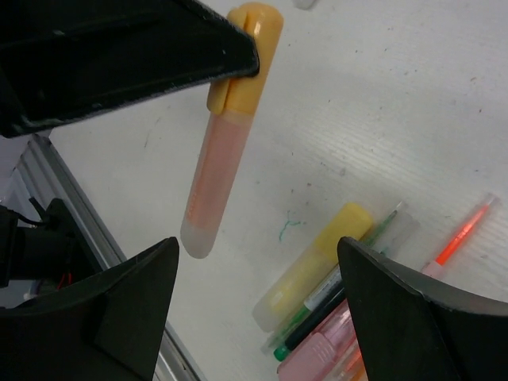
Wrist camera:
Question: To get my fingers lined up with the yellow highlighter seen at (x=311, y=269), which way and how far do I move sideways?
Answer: 3.7 cm right, roughly.

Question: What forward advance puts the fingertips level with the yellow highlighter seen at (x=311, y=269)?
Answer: Still 1.9 cm.

